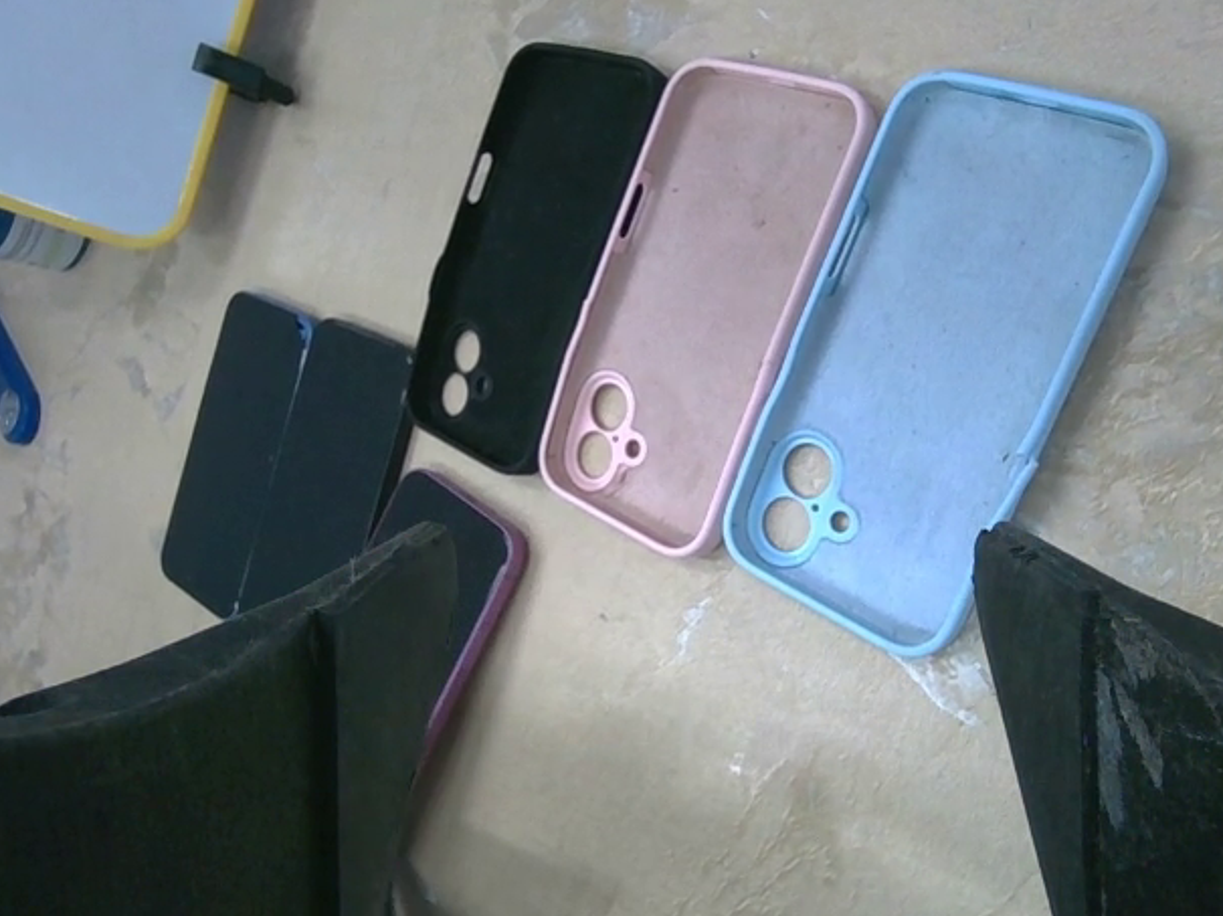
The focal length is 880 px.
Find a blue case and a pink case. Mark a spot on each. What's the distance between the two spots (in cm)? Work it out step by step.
Blue case: at (1013, 174), depth ≈ 23.4 cm
Pink case: at (759, 138), depth ≈ 27.6 cm
Gap in the image plane ≈ 7.1 cm
Depth gap = 27.6 − 23.4 = 4.2 cm
Total distance = √(gap in the image plane² + depth gap²) = √(7.1² + 4.2²) = 8.2 cm
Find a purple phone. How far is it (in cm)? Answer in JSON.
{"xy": [431, 502], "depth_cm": 33.8}
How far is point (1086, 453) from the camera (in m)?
0.22
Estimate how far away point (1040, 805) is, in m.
0.12
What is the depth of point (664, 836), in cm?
28.1
